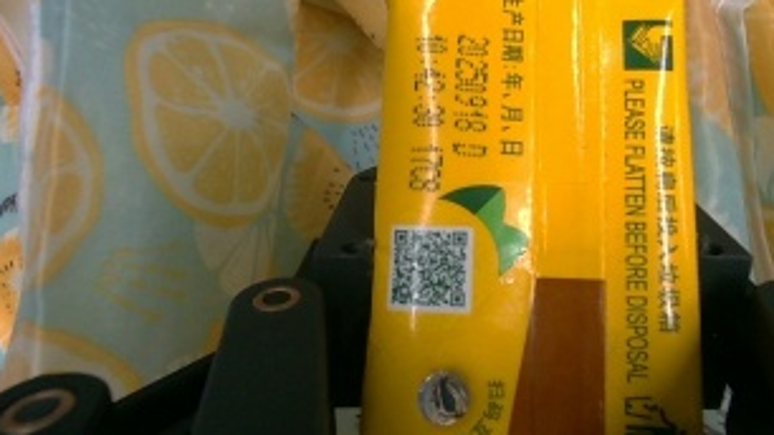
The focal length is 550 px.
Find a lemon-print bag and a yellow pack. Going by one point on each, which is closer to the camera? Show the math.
Lemon-print bag: at (155, 112), depth ≈ 10.3 cm
Yellow pack: at (534, 373), depth ≈ 7.2 cm
Depths: 7.2 < 10.3
Closer to the camera: yellow pack
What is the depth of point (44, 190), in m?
0.090
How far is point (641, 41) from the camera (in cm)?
8.0
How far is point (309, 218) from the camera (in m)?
0.153
